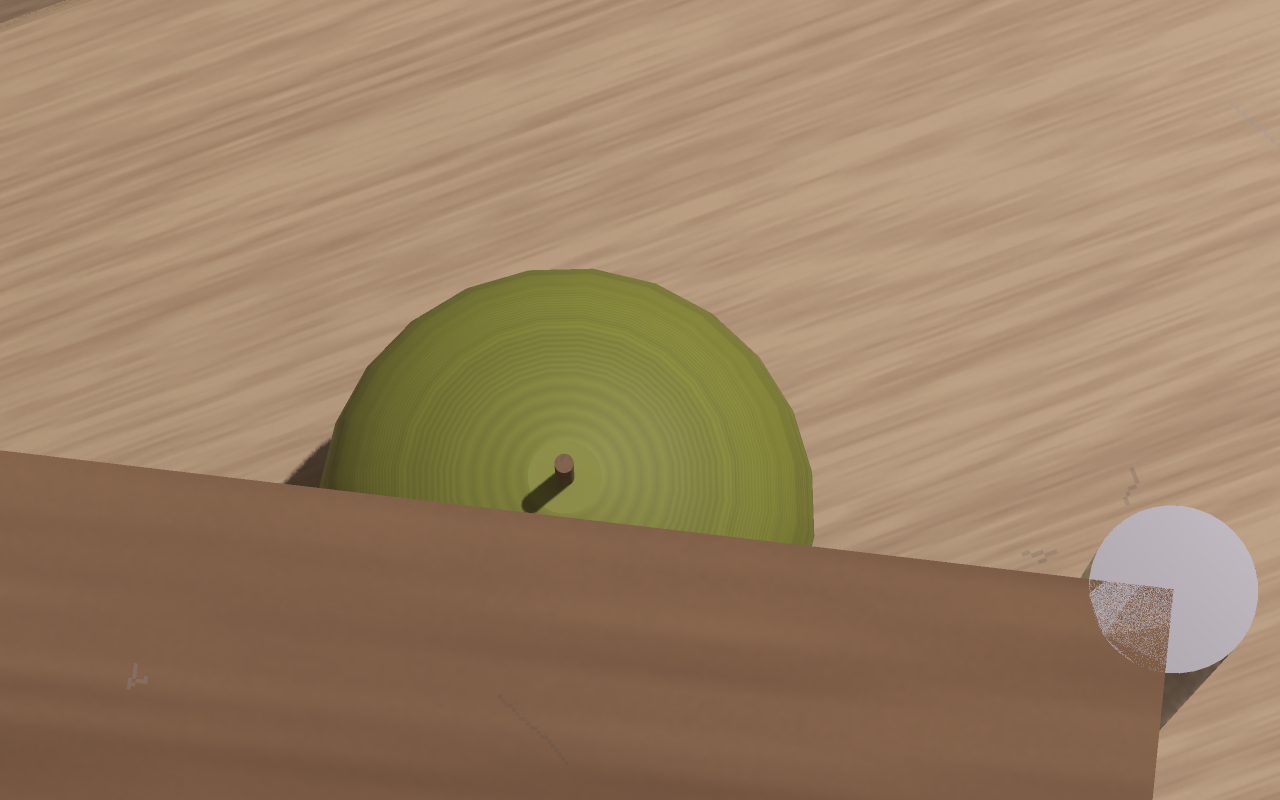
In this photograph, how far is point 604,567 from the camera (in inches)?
15.10

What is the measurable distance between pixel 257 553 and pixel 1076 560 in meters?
0.331

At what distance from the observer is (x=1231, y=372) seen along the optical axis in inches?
27.81

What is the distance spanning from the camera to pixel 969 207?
711 millimetres

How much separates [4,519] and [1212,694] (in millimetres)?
341

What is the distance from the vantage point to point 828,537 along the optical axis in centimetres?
70.2

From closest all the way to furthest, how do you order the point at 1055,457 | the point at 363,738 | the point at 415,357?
the point at 363,738 → the point at 415,357 → the point at 1055,457

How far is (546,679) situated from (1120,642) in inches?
1.76

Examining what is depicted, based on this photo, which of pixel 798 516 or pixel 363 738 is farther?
pixel 798 516

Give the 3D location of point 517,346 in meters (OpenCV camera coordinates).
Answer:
(-0.016, -0.007, 0.648)

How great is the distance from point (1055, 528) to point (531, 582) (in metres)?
0.326

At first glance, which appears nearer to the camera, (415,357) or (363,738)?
(363,738)

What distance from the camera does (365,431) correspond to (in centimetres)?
65.3

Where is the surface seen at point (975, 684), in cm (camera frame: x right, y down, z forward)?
(2.6, 2.2, 38.2)

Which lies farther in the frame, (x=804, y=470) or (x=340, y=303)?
(x=340, y=303)

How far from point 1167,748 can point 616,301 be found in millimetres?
108

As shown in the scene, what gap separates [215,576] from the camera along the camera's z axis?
0.383 m

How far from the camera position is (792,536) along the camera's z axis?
0.656m

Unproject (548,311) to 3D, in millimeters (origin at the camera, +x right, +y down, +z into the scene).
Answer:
(-12, -12, 652)

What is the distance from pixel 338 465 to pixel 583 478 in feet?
0.124

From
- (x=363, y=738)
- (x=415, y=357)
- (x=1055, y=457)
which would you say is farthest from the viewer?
(x=1055, y=457)

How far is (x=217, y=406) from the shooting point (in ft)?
2.312

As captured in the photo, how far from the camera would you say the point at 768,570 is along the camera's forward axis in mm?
384
